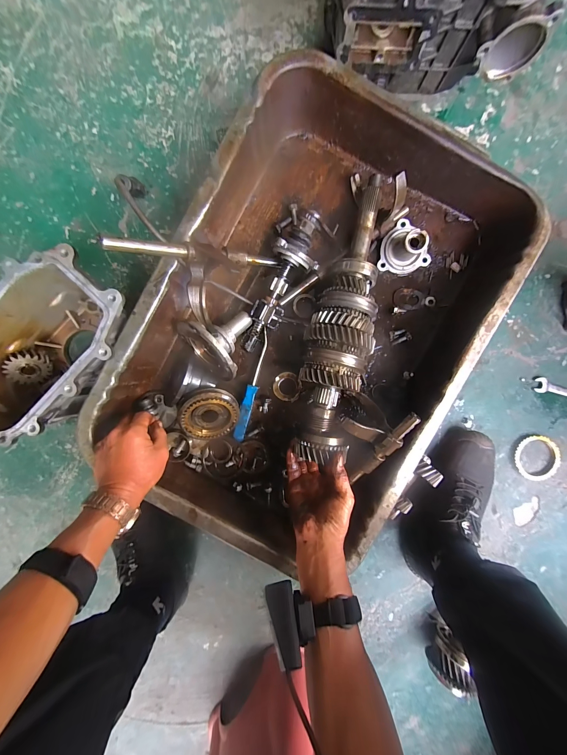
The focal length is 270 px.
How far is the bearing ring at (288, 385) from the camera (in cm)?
47.7
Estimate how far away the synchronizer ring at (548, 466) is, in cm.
48.3
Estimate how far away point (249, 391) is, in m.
0.457
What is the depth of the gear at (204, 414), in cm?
43.7
